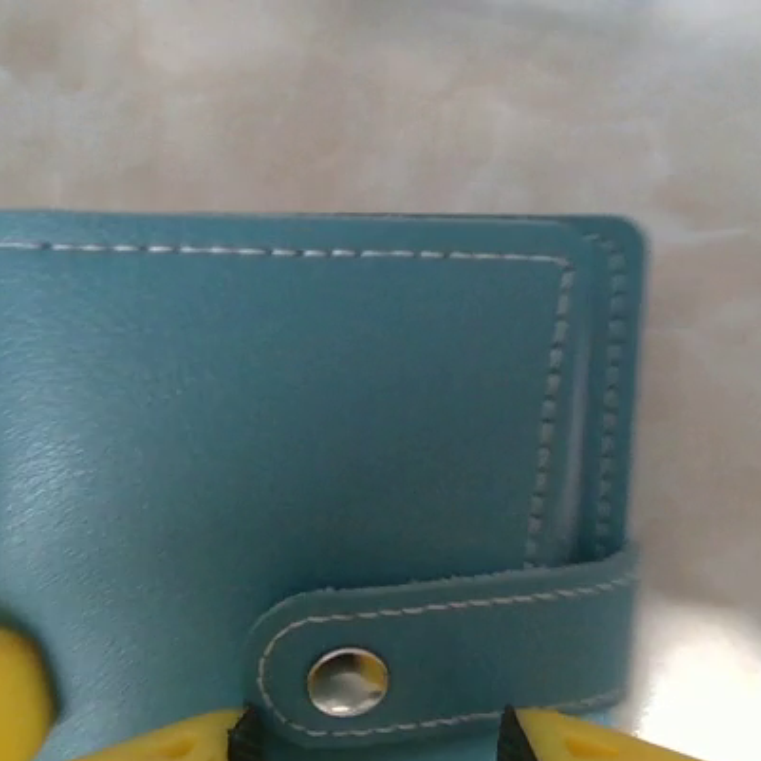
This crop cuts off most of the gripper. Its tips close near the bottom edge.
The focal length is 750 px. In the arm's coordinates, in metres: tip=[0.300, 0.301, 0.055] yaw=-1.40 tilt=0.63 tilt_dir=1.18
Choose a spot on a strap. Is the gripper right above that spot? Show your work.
Strap: at (524, 636)
Spot straight below the gripper: (381, 745)
Offset right in the image: about 0.015 m
Offset up in the image: about 0.015 m
Image right, in the arm's axes = (cos(yaw), sin(yaw)) = (cos(-1.40), sin(-1.40)) = (0.170, -0.985)
Image up, in the arm's axes = (-sin(yaw), cos(yaw)) = (0.985, 0.170)
Move = offset right * image right + offset up * image up = 0.015 * (0.170, -0.985) + 0.015 * (0.985, 0.170) = (0.017, -0.012) m
Target = tip + move = (0.300, 0.301) + (0.017, -0.012) = (0.317, 0.289) m
Length of the move = sqrt(0.017^2 + (-0.012)^2) = 0.021 m
Lined up (within 0.02 m)? 0.021 >= 0.02, so no
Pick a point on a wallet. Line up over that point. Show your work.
Wallet: at (293, 465)
Spot straight below the gripper: (381, 745)
Offset right in the image: about -0.006 m
Offset up in the image: about 0.037 m
Image right, in the arm's axes = (cos(yaw), sin(yaw)) = (cos(-1.40), sin(-1.40)) = (0.170, -0.985)
Image up, in the arm's axes = (-sin(yaw), cos(yaw)) = (0.985, 0.170)
Move = offset right * image right + offset up * image up = -0.006 * (0.170, -0.985) + 0.037 * (0.985, 0.170) = (0.035, 0.012) m
Target = tip + move = (0.300, 0.301) + (0.035, 0.012) = (0.335, 0.313) m
Length of the move = sqrt(0.035^2 + 0.012^2) = 0.037 m
Lined up before the move (within 0.02 m)? 0.037 >= 0.02, so no
